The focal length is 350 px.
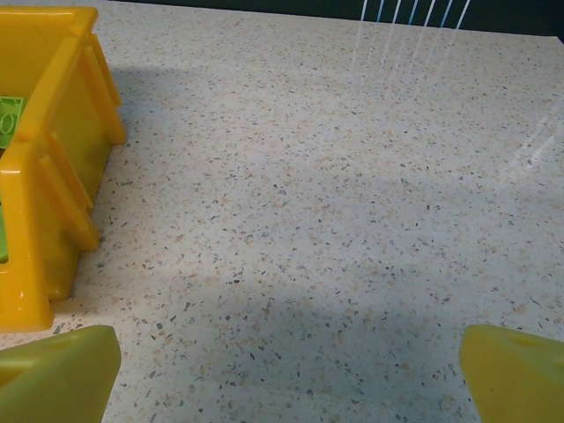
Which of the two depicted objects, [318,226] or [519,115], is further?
[519,115]

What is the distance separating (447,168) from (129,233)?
21.6 centimetres

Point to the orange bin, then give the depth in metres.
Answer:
[52,176], 0.144 metres

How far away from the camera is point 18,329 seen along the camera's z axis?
5.41 inches

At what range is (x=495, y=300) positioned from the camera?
0.18 metres

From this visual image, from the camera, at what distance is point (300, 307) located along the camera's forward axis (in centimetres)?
17.7

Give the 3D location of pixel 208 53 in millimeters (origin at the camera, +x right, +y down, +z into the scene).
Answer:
(-73, -158, 335)

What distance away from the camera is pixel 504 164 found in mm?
252

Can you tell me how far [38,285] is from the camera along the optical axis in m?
0.13

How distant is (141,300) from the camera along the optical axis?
0.17 m

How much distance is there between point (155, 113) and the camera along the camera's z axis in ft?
0.89

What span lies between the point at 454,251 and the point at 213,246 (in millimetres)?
140

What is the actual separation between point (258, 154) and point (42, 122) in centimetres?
13.4

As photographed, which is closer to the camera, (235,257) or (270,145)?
(235,257)

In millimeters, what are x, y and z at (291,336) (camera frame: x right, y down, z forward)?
(4, 59, 167)

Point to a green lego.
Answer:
[9, 118]

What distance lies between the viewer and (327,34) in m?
0.37

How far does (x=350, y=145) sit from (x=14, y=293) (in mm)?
214

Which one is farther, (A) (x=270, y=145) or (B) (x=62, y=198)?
(A) (x=270, y=145)
